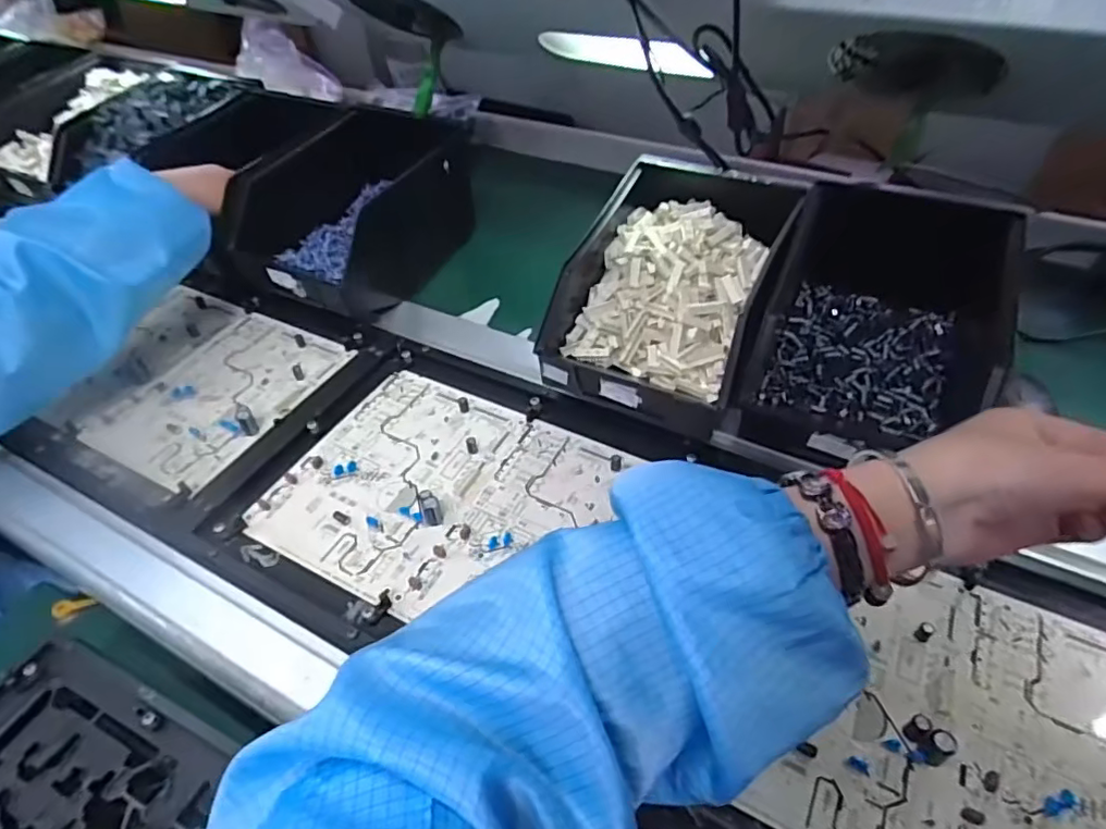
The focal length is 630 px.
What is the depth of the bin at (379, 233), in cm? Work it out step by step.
Opposite edges: (218, 219), (474, 219)
Real span ≈ 26.4 cm
Apparent span = 474 - 218 = 256 px
Depth = focal length * real span / apparent span = 630 * 26.4 / 256 = 65.0 cm
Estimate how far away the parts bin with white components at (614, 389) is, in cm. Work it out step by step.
Opposite edges: (733, 170), (638, 420)
Real span ≈ 22.4 cm
Apparent span = sqrt((733 - 638)^2 + (420 - 170)^2) = 267 px
Depth = focal length * real span / apparent span = 630 * 22.4 / 267 = 52.9 cm
